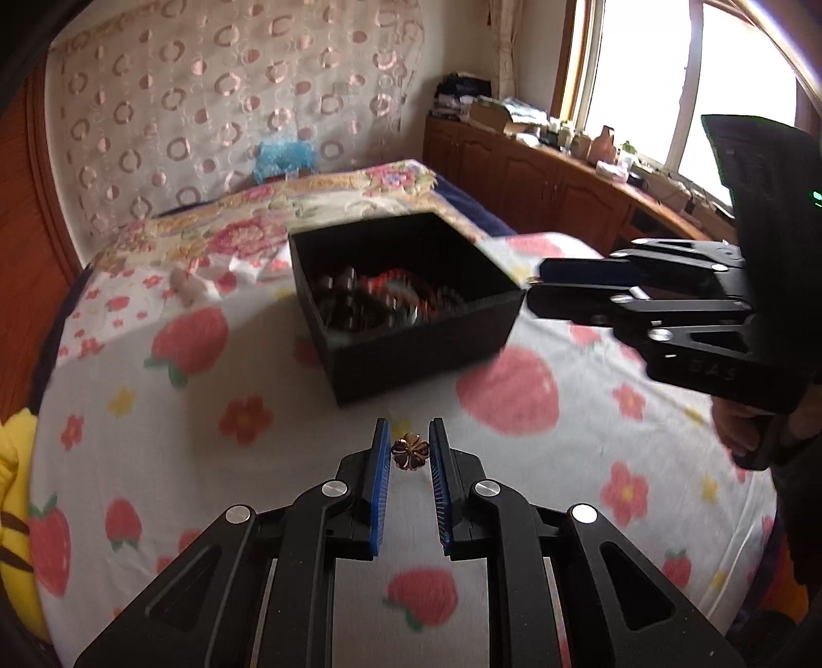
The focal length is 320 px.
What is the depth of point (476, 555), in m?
0.066
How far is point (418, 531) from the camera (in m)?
0.142
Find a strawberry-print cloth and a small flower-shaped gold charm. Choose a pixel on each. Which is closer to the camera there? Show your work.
Strawberry-print cloth: pixel (154, 422), depth: about 15.9 cm
Small flower-shaped gold charm: pixel (410, 451), depth: about 12.1 cm
Comparison: 12.1 < 15.9
Answer: small flower-shaped gold charm
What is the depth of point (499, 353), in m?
0.229
